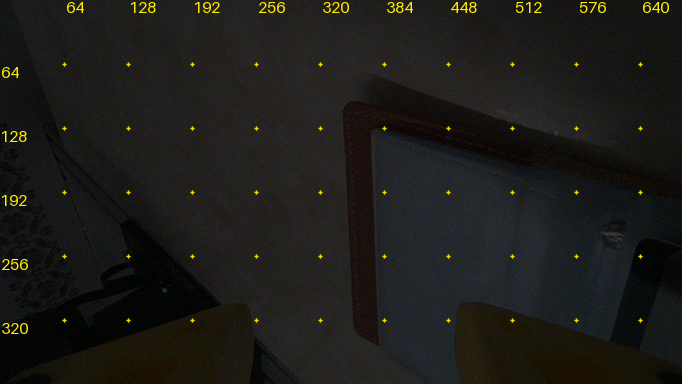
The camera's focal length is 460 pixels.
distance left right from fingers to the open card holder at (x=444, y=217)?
Right by 0.025 m
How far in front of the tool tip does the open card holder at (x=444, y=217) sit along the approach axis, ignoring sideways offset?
Approx. 0.036 m
